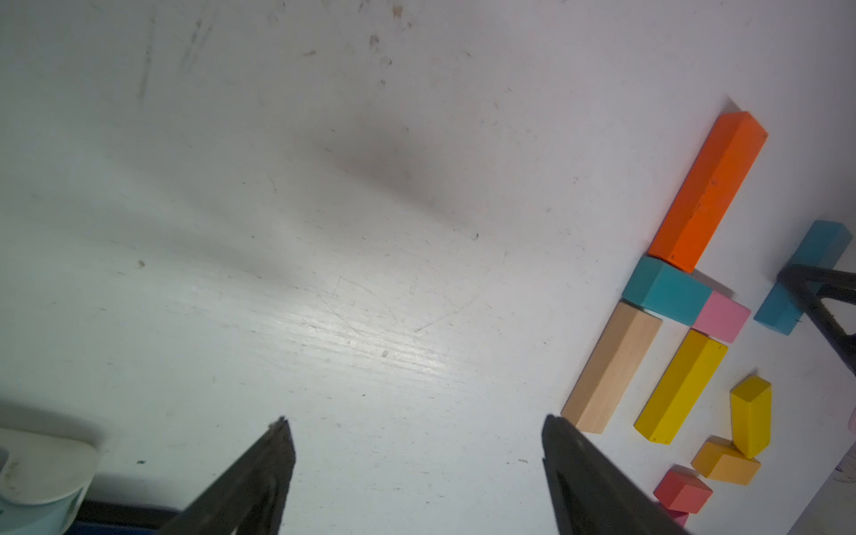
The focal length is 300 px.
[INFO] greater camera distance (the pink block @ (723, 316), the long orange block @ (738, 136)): the pink block
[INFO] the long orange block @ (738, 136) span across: 31 mm
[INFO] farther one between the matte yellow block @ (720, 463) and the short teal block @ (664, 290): the matte yellow block
